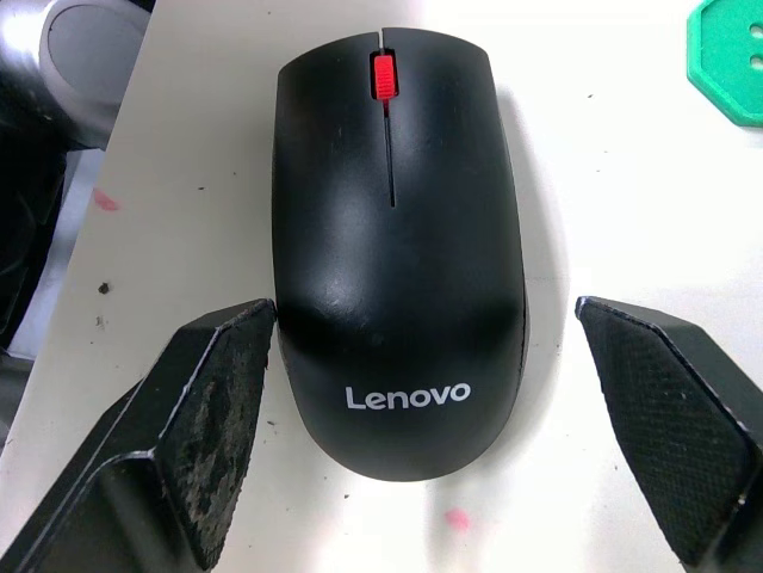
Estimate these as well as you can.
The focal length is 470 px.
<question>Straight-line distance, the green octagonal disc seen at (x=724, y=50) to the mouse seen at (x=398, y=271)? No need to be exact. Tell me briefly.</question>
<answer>Close to 118 millimeters.</answer>
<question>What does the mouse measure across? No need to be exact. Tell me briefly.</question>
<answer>The mouse: about 60 millimeters.</answer>
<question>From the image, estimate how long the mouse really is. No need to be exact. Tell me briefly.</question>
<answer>Maybe 108 millimeters.</answer>
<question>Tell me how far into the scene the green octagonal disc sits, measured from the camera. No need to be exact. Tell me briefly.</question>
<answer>Roughly 131 millimeters.</answer>
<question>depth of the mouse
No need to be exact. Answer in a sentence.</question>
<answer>That's 99 millimeters.</answer>
